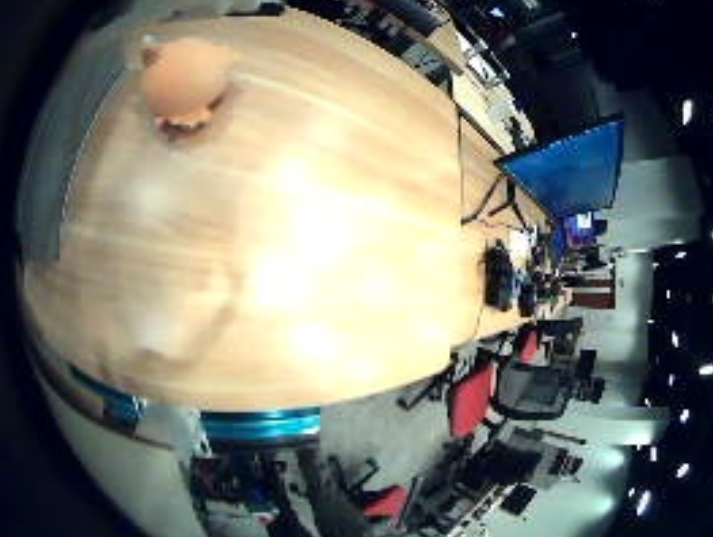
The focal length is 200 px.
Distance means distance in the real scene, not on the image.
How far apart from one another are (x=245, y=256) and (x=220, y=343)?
11.6 centimetres

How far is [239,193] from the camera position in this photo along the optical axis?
231 mm

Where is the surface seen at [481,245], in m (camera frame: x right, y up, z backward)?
(0.394, 0.063, -0.565)

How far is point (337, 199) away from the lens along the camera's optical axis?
0.962ft

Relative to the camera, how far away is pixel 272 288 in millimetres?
259

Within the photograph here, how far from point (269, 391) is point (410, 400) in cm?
155.4

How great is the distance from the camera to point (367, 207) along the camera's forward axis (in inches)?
12.53

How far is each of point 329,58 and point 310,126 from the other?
0.178 m

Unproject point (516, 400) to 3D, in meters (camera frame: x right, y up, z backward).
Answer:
(1.204, -1.121, -1.152)

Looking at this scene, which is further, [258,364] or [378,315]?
[378,315]

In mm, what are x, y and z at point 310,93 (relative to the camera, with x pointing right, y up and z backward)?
(-87, 282, -255)

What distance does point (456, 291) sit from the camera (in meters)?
0.511

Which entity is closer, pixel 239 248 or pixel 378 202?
pixel 239 248

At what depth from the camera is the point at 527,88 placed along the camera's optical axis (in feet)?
2.580

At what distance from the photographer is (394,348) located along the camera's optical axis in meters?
0.355

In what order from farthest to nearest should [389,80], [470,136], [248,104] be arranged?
1. [470,136]
2. [389,80]
3. [248,104]

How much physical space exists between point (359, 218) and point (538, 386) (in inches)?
89.31

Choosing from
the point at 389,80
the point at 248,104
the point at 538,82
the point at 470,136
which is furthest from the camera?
the point at 538,82

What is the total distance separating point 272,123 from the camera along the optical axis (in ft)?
0.777

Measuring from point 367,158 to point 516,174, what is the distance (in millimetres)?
463

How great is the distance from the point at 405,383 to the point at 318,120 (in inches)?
19.63

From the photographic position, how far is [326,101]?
269mm

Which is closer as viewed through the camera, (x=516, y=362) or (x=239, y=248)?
(x=239, y=248)
